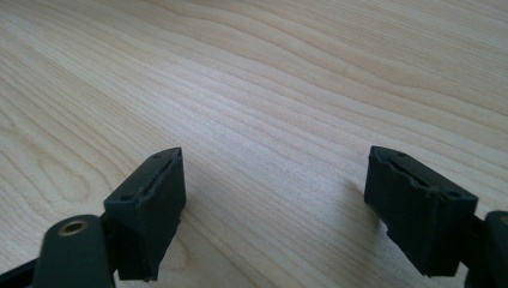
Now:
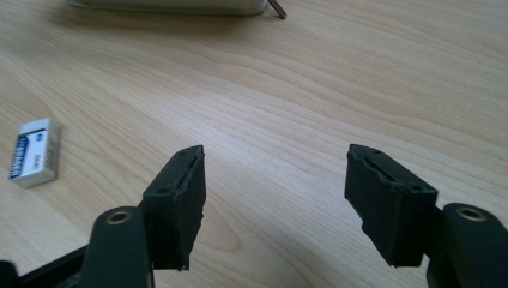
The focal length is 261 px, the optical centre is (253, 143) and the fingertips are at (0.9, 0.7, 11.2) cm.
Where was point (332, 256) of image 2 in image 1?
[316, 277]
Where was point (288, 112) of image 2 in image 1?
[268, 80]
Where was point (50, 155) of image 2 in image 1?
out of view
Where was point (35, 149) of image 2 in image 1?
out of view
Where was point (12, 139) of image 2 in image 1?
out of view
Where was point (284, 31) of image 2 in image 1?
out of view
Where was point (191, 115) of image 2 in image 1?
[140, 82]
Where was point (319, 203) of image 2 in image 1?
[302, 202]
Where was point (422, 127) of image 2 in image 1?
[440, 104]
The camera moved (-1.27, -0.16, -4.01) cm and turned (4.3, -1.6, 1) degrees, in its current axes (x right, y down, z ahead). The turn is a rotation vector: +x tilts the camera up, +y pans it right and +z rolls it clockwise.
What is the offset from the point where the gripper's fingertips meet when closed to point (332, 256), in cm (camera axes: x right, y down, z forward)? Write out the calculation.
Match in image 1: (316, 277)
Lens distortion: small
With the camera's turn undone = (316, 277) rotated by (-4.3, 1.6, -1) degrees = (329, 303)
Shift in y = 303 - 256 = 47 px
Pixels from centre = 303 - 143 = 160 px
Depth = (focal length * move down - pixels from centre * move ahead) / shift = (261 * (-0.16) - 160 * (-4.01)) / 47 = (-41.76 - (-641.6)) / 47 = 599.84 / 47 = 12.8 cm
Right of the camera = (x - centre x) * depth / focal length = (332 - 253) * 12.8 / 261 = 3.9 cm
Down from the camera = (y - centre y) * depth / focal length = (256 - 143) * 12.8 / 261 = 5.5 cm
Offset = (right, down, depth) - fingertips = (3.9, 5.5, 12.8) - (0.9, 0.7, 11.2) = (3.0, 4.8, 1.6) cm
Between the fingers? no
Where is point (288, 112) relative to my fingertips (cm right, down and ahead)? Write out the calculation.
Match in image 1: (268, 80)
Lens distortion: small
With the camera's turn undone = (268, 80) rotated by (-4.3, 1.6, -1) degrees = (274, 100)
Shift in x = 274 - 288 = -14 px
Pixels from centre = 274 - 253 = 21 px
Depth = (focal length * move right - pixels from centre * move ahead) / shift = (261 * (-1.27) - 21 * (-4.01)) / (-14) = (-331.47 - (-84.21)) / (-14) = -247.26 / (-14) = 17.7 cm
Right of the camera = (x - centre x) * depth / focal length = (288 - 253) * 17.7 / 261 = 2.4 cm
Down from the camera = (y - centre y) * depth / focal length = (112 - 143) * 17.7 / 261 = -2.1 cm
Offset = (right, down, depth) - fingertips = (2.4, -2.1, 17.7) - (0.9, 0.7, 11.2) = (1.5, -2.8, 6.5) cm
Between the fingers? no
